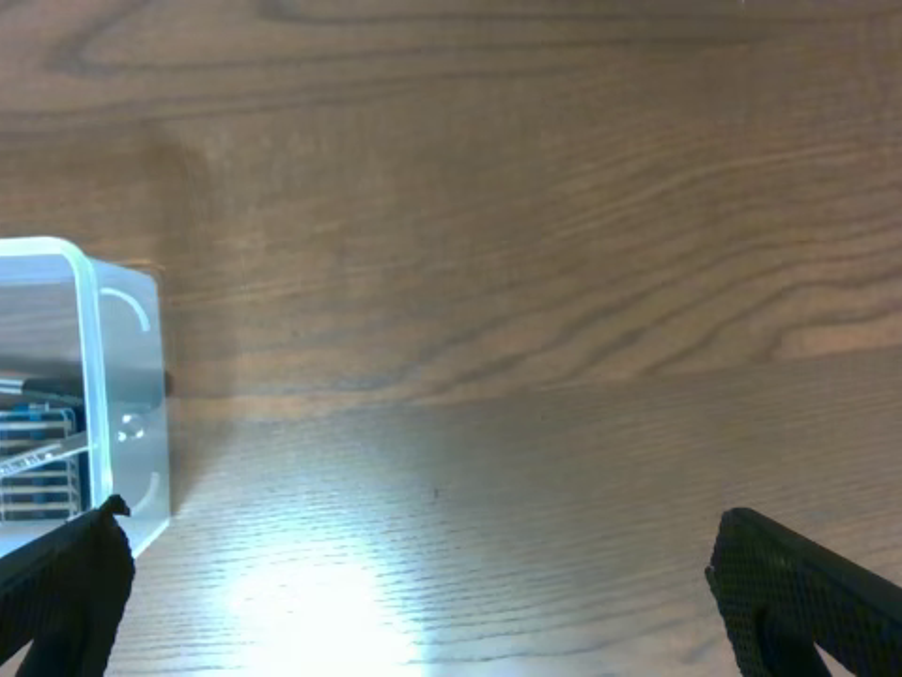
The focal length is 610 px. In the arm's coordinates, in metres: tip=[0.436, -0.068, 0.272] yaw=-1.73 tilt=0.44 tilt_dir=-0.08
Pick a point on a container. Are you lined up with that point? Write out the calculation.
Container: pixel (10, 307)
Where the gripper would land: (435, 396)
Gap right in the picture ~ -0.275 m
Gap up in the picture ~ 0.054 m
Picture right, in the arm's axes = (cos(yaw), sin(yaw)) = (cos(-1.73), sin(-1.73)) = (-0.159, -0.987)
Picture up, in the arm's axes = (-sin(yaw), cos(yaw)) = (0.987, -0.159)
Move = gap right * picture right + gap up * picture up = -0.275 * (-0.159, -0.987) + 0.054 * (0.987, -0.159) = (0.097, 0.263) m
Goal = tip + move = (0.436, -0.068) + (0.097, 0.263) = (0.533, 0.195) m
Distance to move = sqrt(0.097**2 + 0.263**2) = 0.280 m
Lined up (within 0.02 m)? 0.280 >= 0.02, so no
